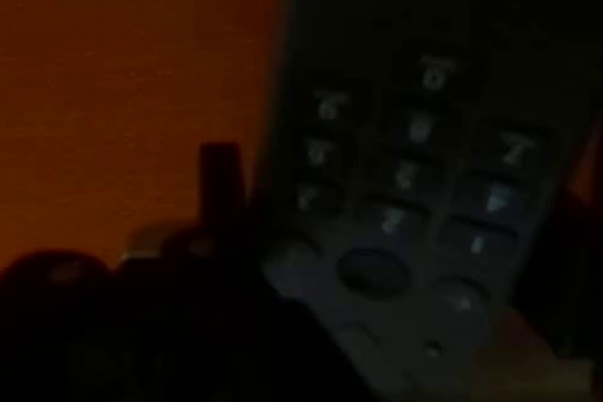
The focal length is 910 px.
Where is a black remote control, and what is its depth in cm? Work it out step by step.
Pixel: (466, 0)
Edge pixels: (269, 120), (569, 177)
Size in the image = sqrt((569 - 269)^2 + (177 - 120)^2) = 305 px
True size: about 4.3 cm
Depth = focal length * true size / size in the image = 910 * 4.3 / 305 = 12.8 cm
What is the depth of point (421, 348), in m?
0.154
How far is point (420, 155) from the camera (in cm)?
13.2
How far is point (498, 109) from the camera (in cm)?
12.6
